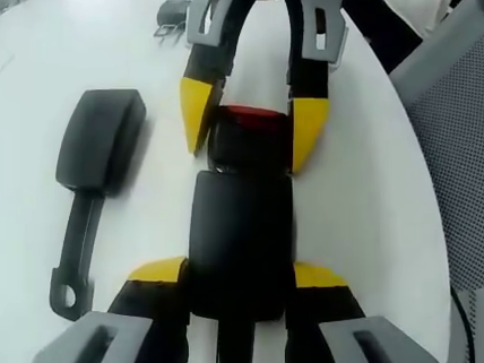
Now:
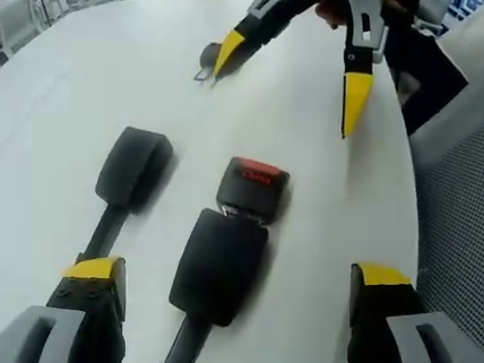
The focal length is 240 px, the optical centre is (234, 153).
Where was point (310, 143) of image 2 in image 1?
hidden
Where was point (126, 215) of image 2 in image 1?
[103, 197]
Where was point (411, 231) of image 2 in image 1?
[418, 159]
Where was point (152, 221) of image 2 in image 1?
[136, 197]
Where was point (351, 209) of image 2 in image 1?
[359, 144]
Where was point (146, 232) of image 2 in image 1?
[133, 215]
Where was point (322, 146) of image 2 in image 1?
hidden
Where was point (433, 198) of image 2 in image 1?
[424, 130]
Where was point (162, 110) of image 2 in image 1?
[121, 73]
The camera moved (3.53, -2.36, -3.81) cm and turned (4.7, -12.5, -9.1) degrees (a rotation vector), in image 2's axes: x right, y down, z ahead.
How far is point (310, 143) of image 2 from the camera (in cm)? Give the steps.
Match in image 1: hidden, so can't triangulate
Estimated depth ≈ 23.7 cm
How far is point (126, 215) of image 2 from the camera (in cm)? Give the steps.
Match in image 1: (103, 197)
Lens distortion: too large to triangulate
Estimated depth ≈ 19.4 cm
